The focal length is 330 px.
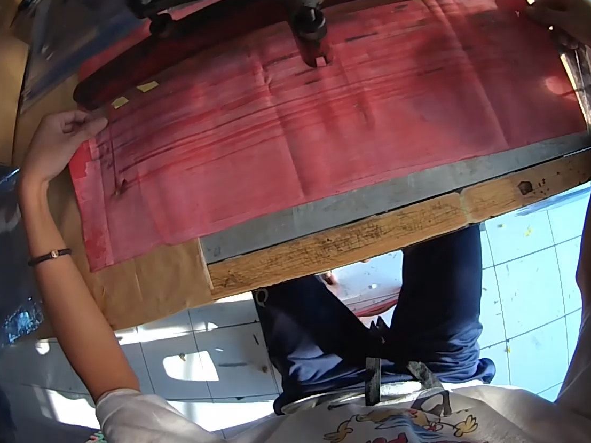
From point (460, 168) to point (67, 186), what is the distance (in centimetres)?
45.4

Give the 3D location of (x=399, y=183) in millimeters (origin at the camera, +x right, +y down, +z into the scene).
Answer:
(92, -33, 280)

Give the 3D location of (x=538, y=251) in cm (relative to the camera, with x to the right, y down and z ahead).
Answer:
(90.6, 11.4, 98.1)

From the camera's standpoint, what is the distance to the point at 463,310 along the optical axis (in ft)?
1.334

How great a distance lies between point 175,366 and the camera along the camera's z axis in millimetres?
1208

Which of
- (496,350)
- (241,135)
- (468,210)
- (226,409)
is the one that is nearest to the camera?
(468,210)

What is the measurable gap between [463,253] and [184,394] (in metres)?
1.262

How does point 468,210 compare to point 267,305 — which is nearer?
point 468,210

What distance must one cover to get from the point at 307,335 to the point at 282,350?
0.161 feet

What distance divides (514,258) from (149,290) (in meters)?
1.179

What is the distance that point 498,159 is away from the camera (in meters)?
0.262

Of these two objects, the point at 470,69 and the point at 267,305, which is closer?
the point at 470,69

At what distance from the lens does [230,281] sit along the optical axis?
0.303 m

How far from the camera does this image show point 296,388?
1.650ft

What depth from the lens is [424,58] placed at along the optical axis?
0.284 m

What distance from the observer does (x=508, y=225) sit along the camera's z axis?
39.95 inches

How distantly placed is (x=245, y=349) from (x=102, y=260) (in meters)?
0.956

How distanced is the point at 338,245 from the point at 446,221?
0.330 ft

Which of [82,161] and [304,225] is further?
[82,161]

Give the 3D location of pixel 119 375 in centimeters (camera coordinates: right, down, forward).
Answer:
(-19.3, 16.5, 29.0)

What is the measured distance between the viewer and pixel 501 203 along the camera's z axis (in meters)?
0.261

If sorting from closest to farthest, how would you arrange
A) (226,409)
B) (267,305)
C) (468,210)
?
(468,210) → (267,305) → (226,409)

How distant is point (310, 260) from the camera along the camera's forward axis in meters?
0.290
